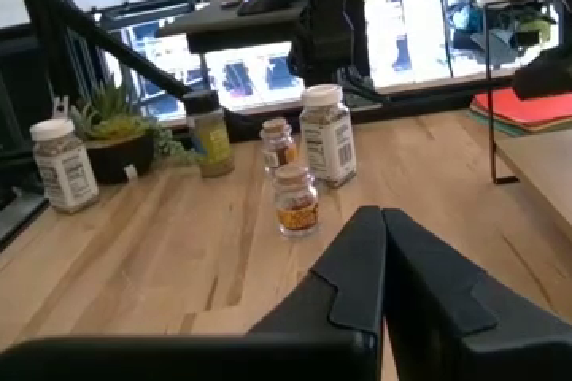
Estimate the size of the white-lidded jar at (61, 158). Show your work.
True size ≈ 11.1 cm
Edge pixels: (50, 119), (77, 210)
Size in pixels = √((77 − 50)² + (210 − 119)²) = 95 px
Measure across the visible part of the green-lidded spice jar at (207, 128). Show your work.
True size ≈ 11.0 cm
Edge pixels: (199, 90), (218, 175)
Size in pixels = √((218 − 199)² + (175 − 90)²) = 87 px
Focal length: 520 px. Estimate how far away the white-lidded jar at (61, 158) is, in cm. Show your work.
Depth = focal length × true size ÷ size in pixels = 520 × 11.1 ÷ 95 = 60.8 cm
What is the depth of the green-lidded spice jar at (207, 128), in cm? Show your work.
Depth = focal length × true size ÷ size in pixels = 520 × 11.0 ÷ 87 = 65.7 cm
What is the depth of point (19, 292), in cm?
46.2
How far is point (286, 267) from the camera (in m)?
0.439
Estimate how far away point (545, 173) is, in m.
0.436
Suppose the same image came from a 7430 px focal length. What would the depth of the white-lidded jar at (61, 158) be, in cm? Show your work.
Depth = focal length × true size ÷ size in pixels = 7430 × 11.1 ÷ 95 = 868.1 cm
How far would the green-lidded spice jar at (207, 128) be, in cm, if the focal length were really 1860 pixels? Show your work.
Depth = focal length × true size ÷ size in pixels = 1860 × 11.0 ÷ 87 = 235.2 cm
